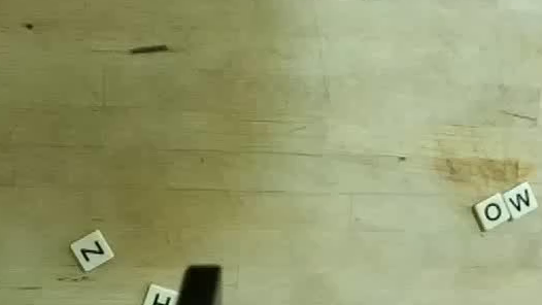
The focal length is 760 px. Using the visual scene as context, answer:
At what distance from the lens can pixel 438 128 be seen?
1.557 feet

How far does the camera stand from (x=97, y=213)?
444 mm

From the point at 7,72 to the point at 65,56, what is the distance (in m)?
0.03

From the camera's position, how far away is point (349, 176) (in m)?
0.47

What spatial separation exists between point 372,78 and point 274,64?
61 millimetres

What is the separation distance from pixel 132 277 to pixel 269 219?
8.9 centimetres

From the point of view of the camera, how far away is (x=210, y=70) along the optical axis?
1.476 feet

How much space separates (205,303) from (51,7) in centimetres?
33.6

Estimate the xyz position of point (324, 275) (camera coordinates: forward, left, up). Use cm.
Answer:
(46.8, -3.3, -7.7)

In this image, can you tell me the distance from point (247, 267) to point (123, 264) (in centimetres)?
7.5

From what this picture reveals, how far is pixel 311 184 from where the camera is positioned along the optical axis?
1.521 ft

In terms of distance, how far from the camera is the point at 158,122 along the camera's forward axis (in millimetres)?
447

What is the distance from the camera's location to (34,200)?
438mm

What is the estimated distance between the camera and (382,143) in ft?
1.54

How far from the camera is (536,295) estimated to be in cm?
49.2

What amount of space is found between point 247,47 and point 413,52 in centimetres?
10.2

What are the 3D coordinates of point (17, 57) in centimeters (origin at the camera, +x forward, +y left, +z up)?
(43.2, 14.3, 5.3)

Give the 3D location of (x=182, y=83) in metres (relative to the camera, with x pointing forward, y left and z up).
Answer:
(0.448, 0.051, 0.040)
